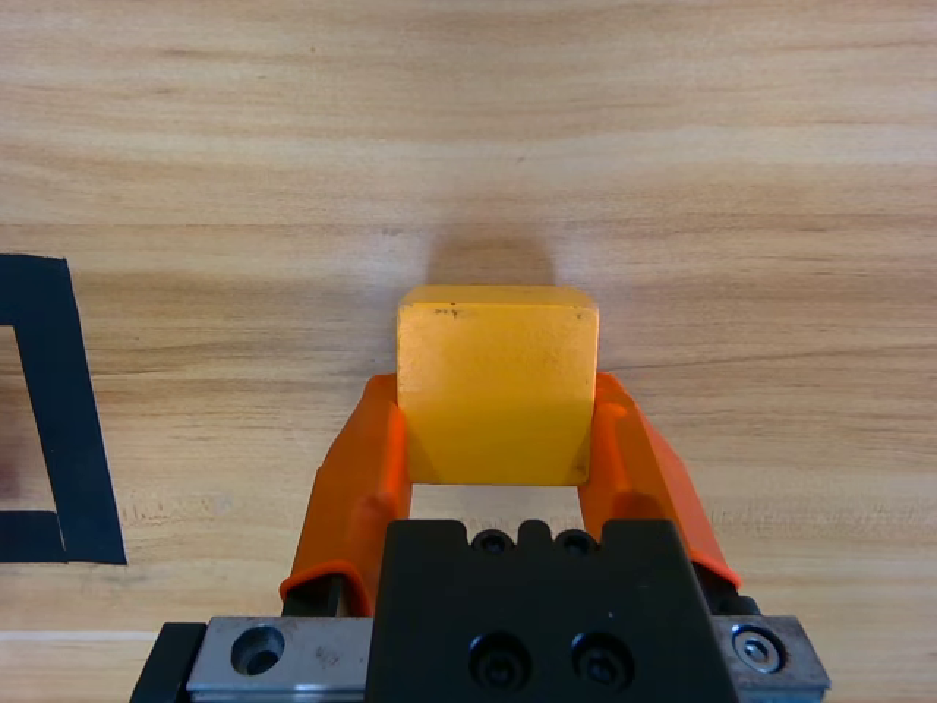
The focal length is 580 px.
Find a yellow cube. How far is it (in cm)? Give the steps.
Pixel: (495, 359)
Endpoints: (396, 382), (594, 386)
Span in the image = √((594 - 396)² + (386 - 382)²) = 198 px
True span ≈ 4.1 cm
Depth = focal length × true span / span in the image = 580 × 4.1 / 198 = 12.0 cm
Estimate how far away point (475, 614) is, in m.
0.065
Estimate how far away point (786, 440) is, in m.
0.177
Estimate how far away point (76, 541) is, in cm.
18.9
